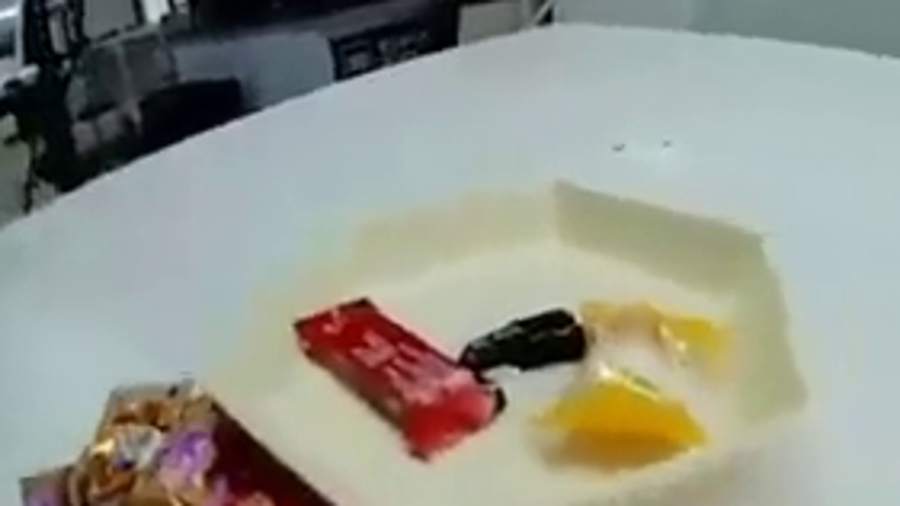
Would the gripper, opening to 0.7 inches, be wide enough for the red packet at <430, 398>? Return a boolean. Answer: false
The red packet is the target. Does the tray at <488, 257> need to go farther from the camera or closer to it to reach it? Answer with one word. Answer: closer
In the wrist camera image, which vertical direction is the red packet from the tray at <488, 257>? Reply with down or up. Answer: down
